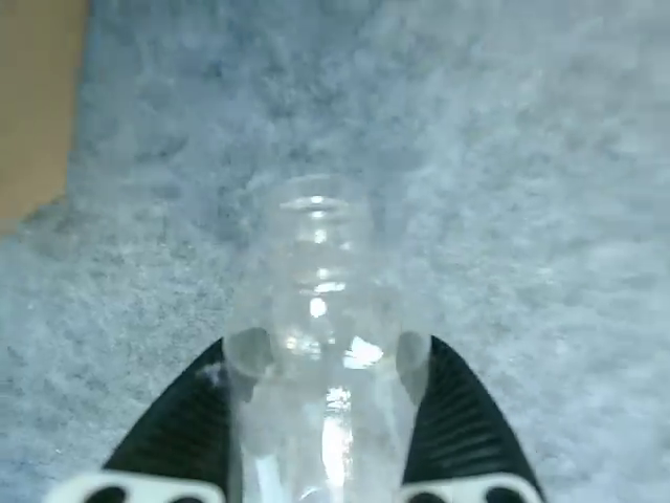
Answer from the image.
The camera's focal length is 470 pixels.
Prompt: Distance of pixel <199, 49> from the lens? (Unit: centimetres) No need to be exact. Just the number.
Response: 12

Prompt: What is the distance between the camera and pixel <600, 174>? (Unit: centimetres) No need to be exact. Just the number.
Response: 13

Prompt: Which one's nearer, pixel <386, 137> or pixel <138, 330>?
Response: pixel <386, 137>

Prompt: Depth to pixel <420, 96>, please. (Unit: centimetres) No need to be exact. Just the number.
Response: 12

